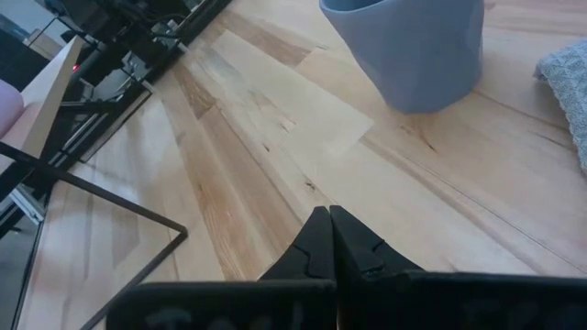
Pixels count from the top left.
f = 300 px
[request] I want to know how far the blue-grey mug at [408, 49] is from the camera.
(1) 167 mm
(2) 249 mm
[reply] 1
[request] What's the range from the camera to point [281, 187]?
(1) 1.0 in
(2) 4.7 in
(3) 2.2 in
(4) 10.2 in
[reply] 4
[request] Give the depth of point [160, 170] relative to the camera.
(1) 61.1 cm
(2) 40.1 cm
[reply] 2
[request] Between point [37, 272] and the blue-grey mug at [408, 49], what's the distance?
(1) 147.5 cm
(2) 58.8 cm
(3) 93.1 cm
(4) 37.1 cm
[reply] 2
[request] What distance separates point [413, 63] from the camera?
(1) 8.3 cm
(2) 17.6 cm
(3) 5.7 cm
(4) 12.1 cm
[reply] 2
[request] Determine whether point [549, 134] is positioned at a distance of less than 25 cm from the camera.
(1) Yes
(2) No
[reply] 1
